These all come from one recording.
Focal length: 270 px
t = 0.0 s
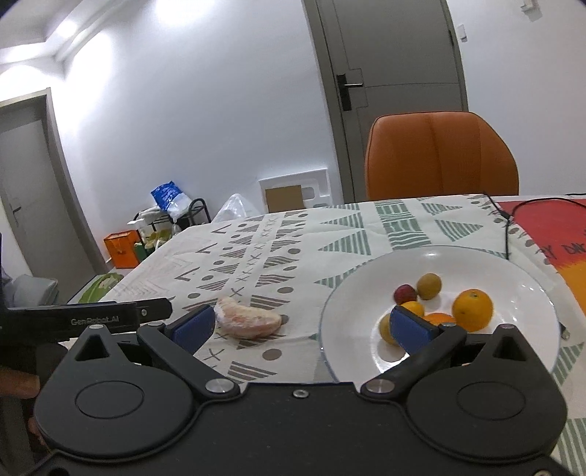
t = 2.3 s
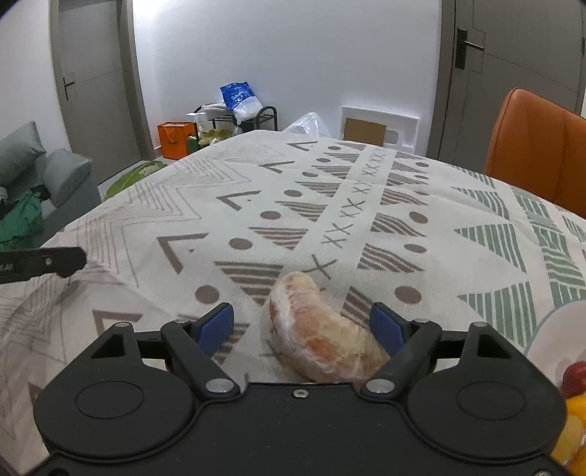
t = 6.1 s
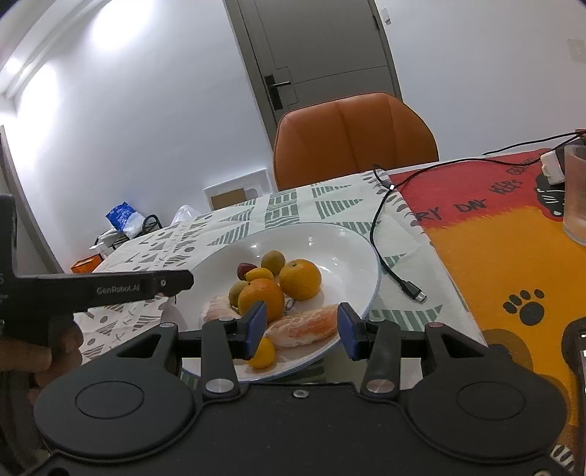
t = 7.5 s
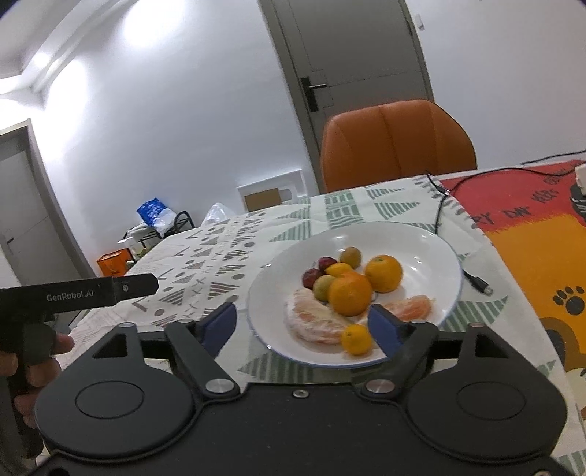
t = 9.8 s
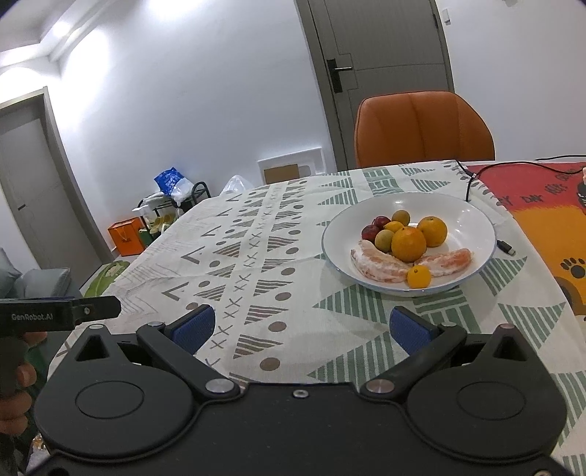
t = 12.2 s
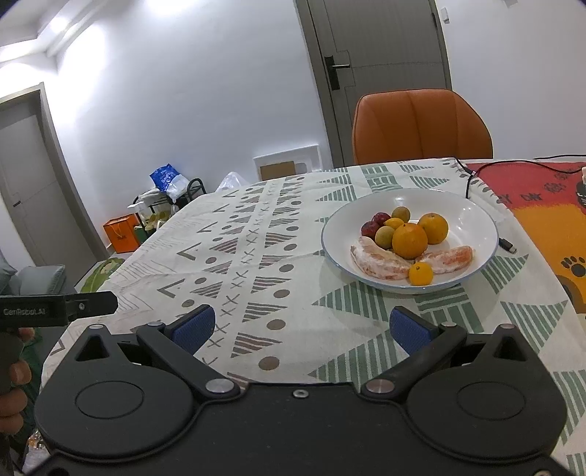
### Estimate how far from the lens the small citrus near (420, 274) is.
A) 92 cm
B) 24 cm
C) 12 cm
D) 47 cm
B

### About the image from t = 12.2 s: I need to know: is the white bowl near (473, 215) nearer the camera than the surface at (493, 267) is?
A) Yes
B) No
B

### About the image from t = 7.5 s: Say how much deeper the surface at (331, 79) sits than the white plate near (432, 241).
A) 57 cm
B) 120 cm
B

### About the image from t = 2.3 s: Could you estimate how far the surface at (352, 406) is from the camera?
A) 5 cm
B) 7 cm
A

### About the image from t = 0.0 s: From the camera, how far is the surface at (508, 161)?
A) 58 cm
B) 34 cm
A

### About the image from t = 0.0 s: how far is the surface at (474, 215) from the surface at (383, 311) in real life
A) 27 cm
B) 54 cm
A

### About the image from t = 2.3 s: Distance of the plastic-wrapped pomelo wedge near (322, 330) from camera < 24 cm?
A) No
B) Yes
B

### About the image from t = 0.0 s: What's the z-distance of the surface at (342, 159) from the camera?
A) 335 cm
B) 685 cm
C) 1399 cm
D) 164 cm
D

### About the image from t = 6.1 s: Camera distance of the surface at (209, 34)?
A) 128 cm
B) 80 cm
A

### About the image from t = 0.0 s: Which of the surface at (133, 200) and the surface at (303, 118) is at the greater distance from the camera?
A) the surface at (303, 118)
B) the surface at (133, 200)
B

